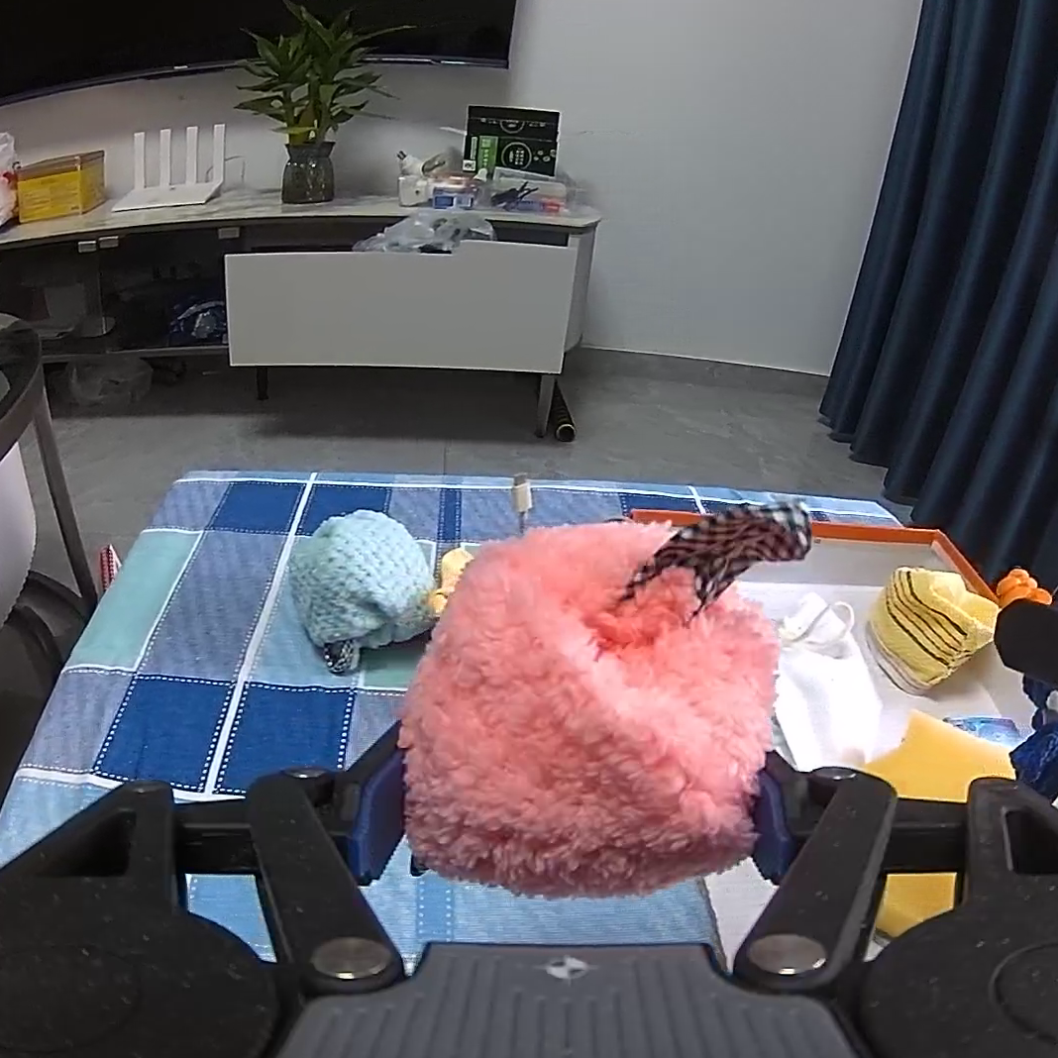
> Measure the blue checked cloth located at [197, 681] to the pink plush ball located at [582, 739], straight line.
~0.272 meters
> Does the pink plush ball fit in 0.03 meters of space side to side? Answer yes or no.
no
